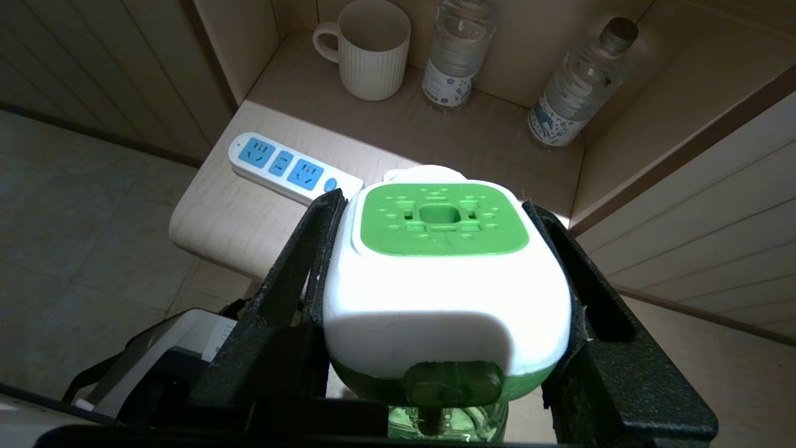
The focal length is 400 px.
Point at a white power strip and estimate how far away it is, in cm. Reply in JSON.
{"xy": [280, 168], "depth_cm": 48.5}
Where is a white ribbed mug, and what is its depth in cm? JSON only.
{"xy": [371, 28], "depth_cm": 53.0}
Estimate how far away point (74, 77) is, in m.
1.001
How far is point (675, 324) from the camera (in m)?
1.313
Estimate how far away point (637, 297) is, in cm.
128.2
